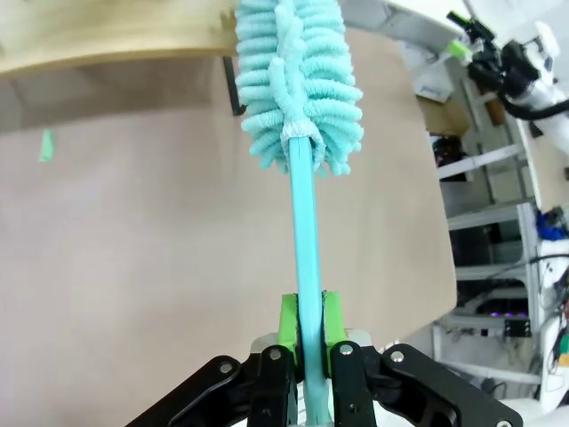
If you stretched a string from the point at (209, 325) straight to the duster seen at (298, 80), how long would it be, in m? Measured point to point, the point at (209, 325) and the duster seen at (298, 80) are 0.341 m apart.
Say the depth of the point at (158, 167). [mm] The camera sees the point at (158, 167) at a depth of 384 mm.
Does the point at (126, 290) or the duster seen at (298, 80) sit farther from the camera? Measured from the camera, the farther of the point at (126, 290) and the duster seen at (298, 80) is the point at (126, 290).
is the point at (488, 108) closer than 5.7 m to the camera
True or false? true
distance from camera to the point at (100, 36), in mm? The point at (100, 36) appears at a camera distance of 215 mm.
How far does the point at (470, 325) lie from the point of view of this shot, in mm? The point at (470, 325) appears at a camera distance of 1597 mm.
